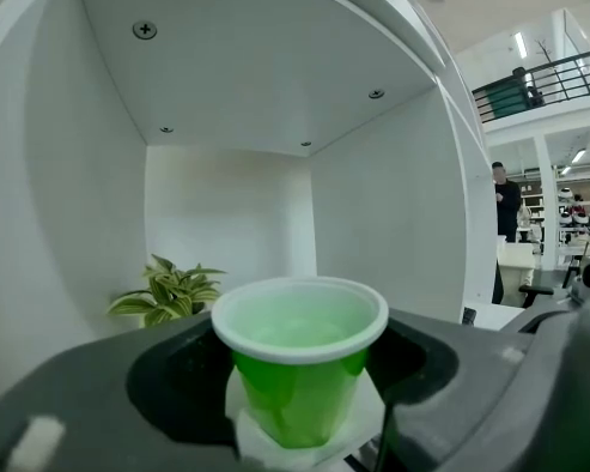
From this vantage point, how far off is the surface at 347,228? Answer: 23.5 centimetres
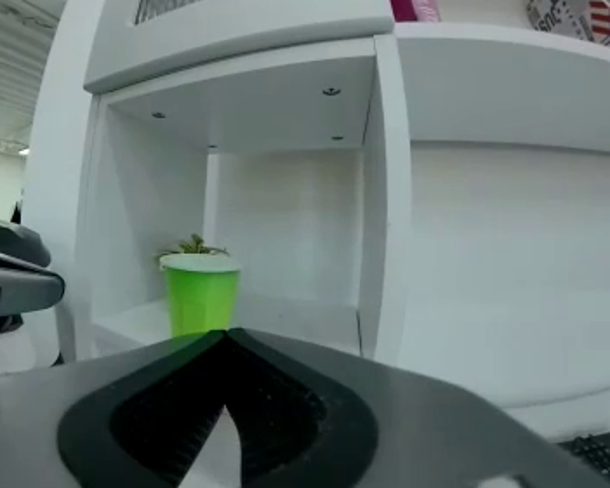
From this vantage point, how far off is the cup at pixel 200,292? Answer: 19.1 centimetres
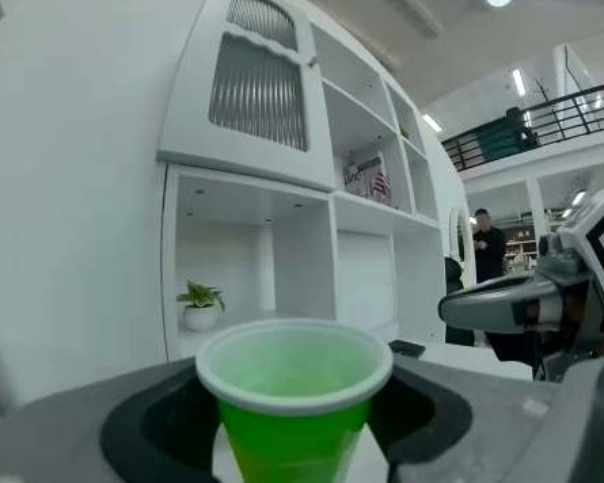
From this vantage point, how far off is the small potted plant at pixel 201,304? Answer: 30.7 centimetres
